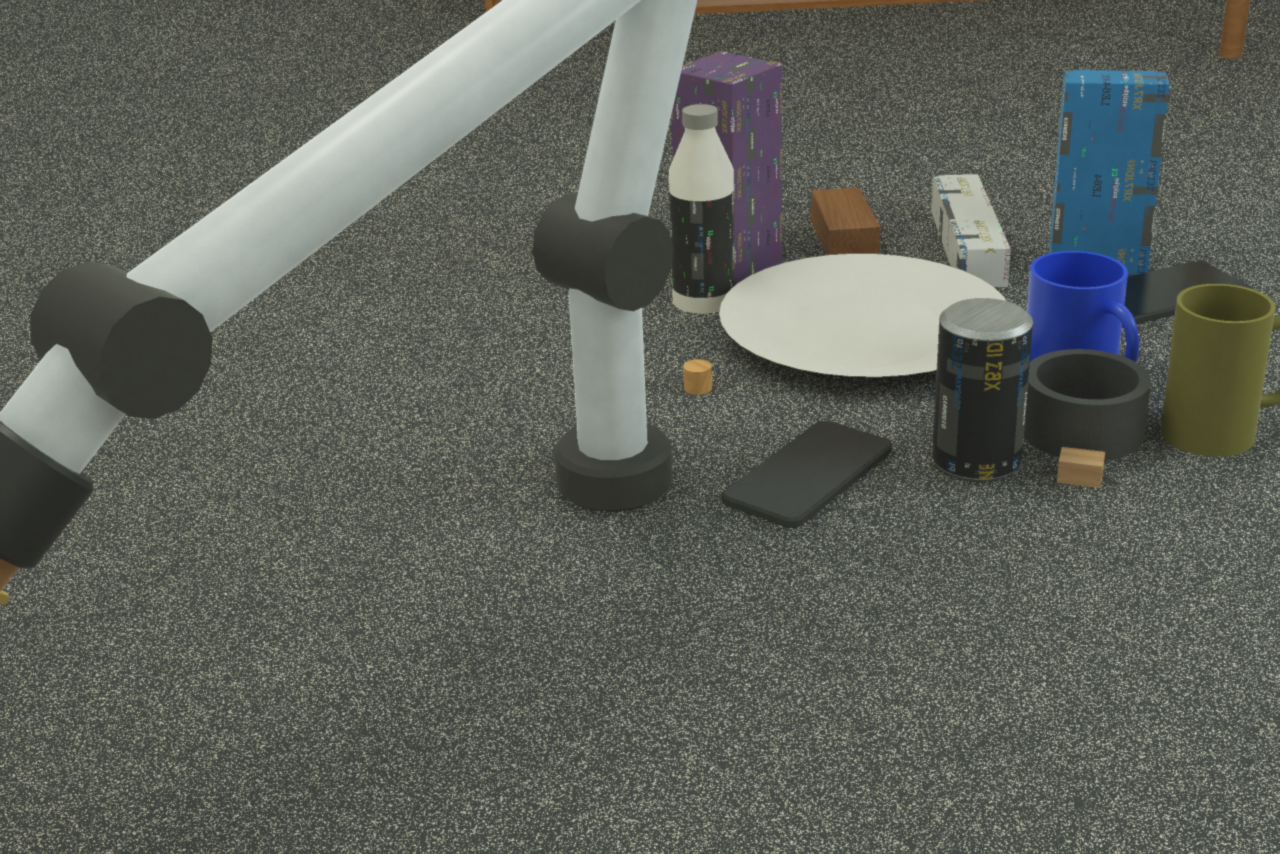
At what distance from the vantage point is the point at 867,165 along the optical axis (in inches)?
72.61

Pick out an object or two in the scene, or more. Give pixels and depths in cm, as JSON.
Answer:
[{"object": "box", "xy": [1109, 164], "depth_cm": 151.3}, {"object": "phone", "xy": [807, 473], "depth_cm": 125.7}]

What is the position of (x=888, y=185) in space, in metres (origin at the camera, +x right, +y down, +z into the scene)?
(0.261, -0.254, 1.789)

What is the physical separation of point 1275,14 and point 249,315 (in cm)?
148.9

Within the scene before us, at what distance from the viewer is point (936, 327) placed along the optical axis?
1475 millimetres

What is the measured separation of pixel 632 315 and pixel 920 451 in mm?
263

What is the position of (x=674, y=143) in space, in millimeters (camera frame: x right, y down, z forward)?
(31, -257, 1544)

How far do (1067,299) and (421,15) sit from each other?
1388 mm

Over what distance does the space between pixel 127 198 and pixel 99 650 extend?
2.804 ft

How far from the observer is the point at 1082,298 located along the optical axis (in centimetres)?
132.6

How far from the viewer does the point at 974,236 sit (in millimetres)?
1560

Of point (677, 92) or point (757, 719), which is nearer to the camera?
point (757, 719)

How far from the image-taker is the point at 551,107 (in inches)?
81.12

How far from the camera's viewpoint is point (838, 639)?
3.572 feet

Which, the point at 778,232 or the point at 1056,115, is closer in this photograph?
the point at 778,232

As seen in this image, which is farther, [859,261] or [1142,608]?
[859,261]

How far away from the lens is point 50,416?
87.4cm

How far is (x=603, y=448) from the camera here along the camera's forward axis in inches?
48.32
